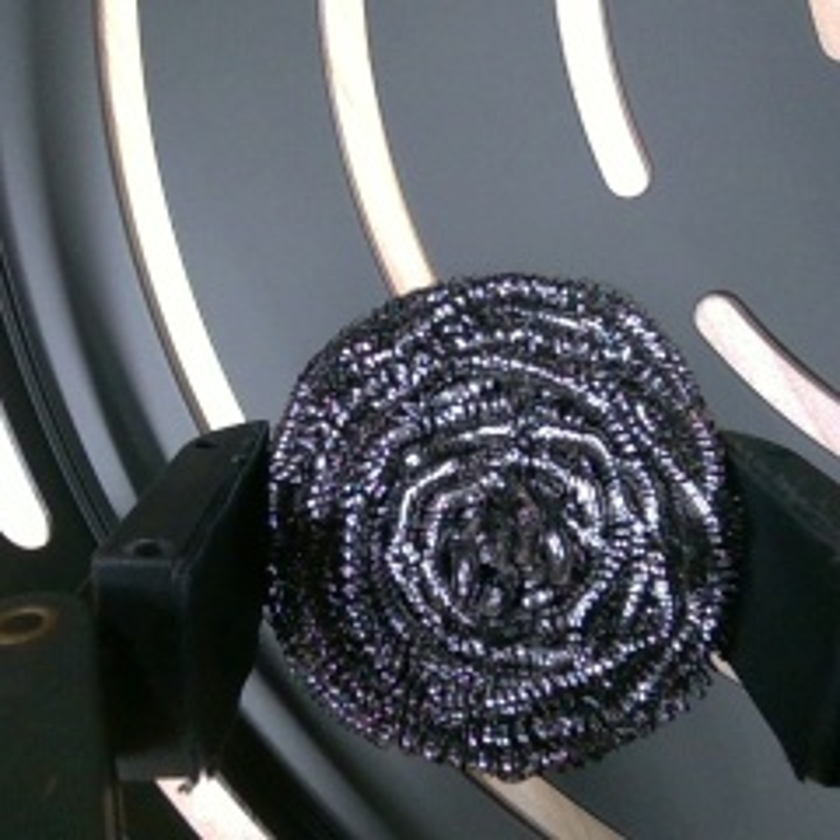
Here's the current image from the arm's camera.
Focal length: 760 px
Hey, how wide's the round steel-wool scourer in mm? Somewhere near 45 millimetres.
